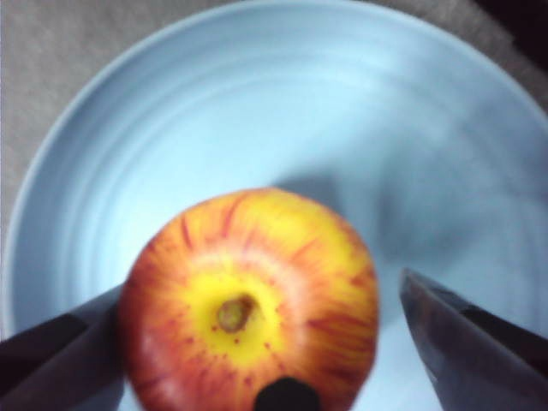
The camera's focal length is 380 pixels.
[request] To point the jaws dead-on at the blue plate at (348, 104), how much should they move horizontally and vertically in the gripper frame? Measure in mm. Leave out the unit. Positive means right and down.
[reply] 25, -55
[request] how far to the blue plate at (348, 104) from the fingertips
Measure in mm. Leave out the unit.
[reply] 68
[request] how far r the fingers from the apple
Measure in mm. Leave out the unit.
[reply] 50
